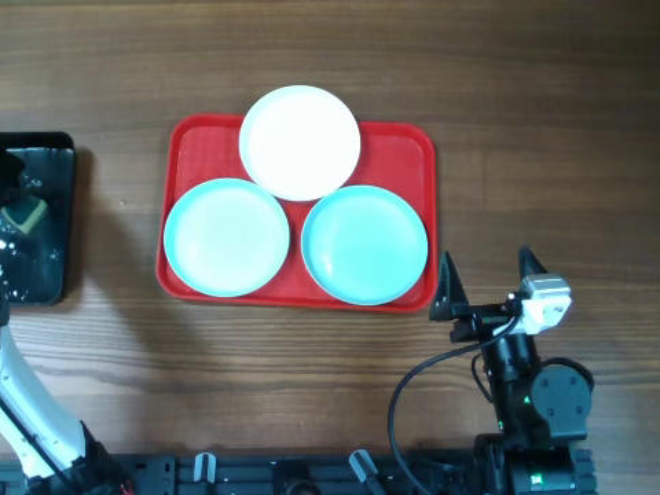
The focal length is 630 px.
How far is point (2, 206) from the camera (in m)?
0.88
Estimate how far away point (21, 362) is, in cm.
62.0
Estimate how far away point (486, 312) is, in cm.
67.8
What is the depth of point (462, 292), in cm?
68.9
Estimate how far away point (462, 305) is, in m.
0.68
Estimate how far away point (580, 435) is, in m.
0.57
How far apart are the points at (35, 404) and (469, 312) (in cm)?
46.1
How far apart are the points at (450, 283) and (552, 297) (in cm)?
11.6
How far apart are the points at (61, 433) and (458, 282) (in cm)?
45.7
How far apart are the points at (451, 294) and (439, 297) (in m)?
0.05
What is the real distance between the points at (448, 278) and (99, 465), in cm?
44.3
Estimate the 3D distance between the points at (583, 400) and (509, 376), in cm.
9.1
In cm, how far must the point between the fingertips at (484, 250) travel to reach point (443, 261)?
5.4
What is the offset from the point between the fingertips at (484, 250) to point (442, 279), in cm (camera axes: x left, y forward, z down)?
5.3, -1.0, 3.4
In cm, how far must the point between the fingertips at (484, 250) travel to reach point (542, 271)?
6.7
